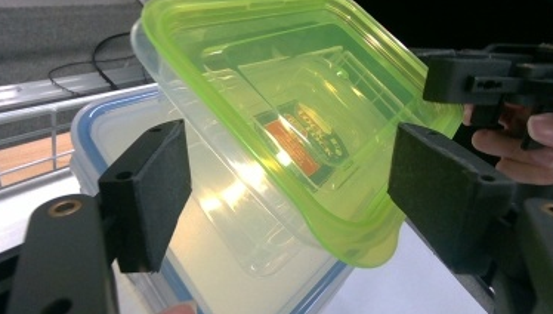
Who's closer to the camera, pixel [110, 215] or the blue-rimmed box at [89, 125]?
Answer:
Pixel [110, 215]
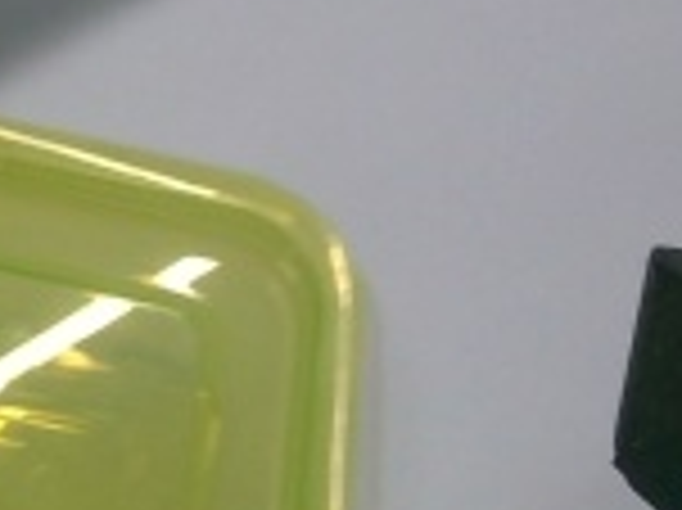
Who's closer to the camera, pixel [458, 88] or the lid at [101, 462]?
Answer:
The lid at [101, 462]
